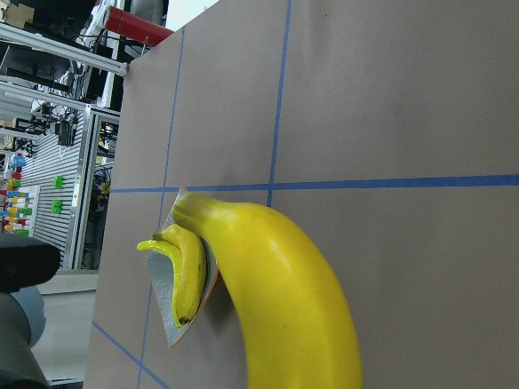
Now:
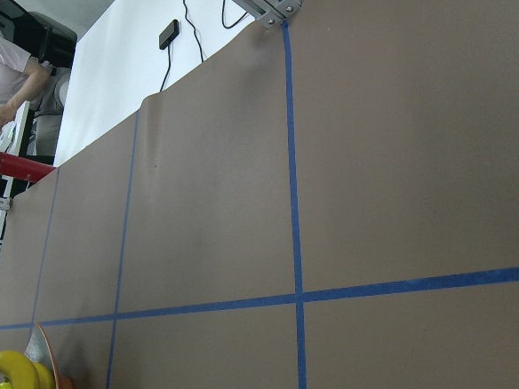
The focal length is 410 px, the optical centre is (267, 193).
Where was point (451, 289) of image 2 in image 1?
out of view
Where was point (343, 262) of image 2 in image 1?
out of view
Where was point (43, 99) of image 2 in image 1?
out of view
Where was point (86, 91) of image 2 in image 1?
out of view
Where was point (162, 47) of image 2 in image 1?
out of view
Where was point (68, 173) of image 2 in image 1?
[198, 32]
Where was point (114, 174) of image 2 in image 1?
[261, 29]
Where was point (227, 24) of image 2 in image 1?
out of view
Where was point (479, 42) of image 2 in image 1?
out of view
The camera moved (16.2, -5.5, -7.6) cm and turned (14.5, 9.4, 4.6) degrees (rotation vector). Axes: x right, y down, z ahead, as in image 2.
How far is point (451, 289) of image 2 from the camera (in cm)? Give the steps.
In image 1: out of view, so can't triangulate
Estimated depth ≈ 32.7 cm
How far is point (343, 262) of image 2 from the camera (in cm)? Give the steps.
In image 1: out of view, so can't triangulate
Estimated depth ≈ 40.2 cm
